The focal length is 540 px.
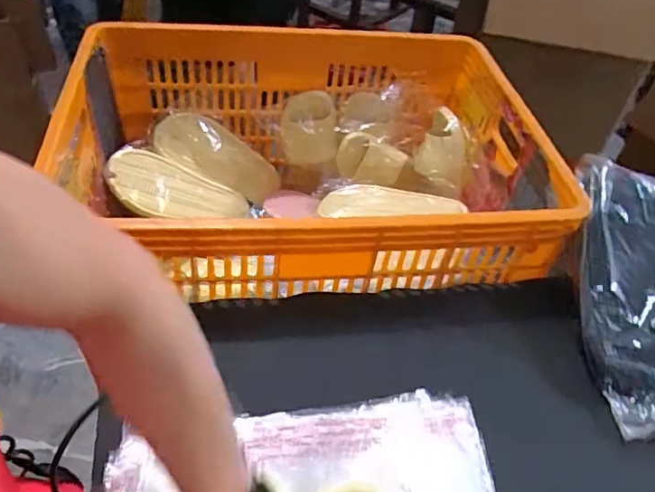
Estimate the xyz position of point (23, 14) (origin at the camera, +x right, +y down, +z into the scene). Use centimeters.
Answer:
(-83.9, -63.8, 146.1)

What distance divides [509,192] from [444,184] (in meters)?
0.137

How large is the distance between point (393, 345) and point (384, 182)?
389 mm

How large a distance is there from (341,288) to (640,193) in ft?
1.290

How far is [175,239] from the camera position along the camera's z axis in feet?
1.914

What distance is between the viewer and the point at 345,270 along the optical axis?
651 mm

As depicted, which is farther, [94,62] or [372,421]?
[94,62]

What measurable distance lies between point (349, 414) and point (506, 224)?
0.927ft

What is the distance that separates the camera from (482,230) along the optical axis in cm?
63.0

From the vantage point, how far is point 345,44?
2.778ft

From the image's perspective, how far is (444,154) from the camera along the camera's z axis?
0.911m

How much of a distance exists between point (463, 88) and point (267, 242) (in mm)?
505

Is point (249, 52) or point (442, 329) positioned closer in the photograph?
point (442, 329)

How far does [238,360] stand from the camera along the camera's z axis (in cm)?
61.1

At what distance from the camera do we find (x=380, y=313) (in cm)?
66.3

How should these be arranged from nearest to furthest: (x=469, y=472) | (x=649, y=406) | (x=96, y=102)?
(x=469, y=472)
(x=649, y=406)
(x=96, y=102)

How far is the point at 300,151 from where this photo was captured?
1.010m

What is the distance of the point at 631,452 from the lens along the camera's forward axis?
57.3cm

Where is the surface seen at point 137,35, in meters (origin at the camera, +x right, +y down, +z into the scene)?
(-0.305, -0.337, 0.853)

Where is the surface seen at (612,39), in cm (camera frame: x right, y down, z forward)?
(71.6, -52.0, 135.0)

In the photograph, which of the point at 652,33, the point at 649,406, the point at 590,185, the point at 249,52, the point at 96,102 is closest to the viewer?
the point at 649,406

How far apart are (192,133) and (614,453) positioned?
0.790 metres

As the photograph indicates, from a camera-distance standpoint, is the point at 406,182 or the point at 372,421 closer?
the point at 372,421
